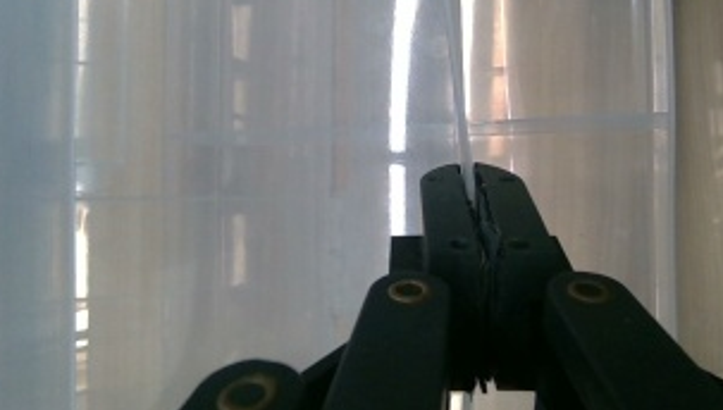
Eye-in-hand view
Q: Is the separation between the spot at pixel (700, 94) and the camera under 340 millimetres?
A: Yep.
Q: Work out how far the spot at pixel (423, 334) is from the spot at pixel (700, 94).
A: Approx. 257 millimetres.
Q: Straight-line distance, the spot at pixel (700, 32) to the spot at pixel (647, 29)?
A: Approx. 25 millimetres.
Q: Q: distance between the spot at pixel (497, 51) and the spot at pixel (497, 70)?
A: Approx. 11 millimetres.
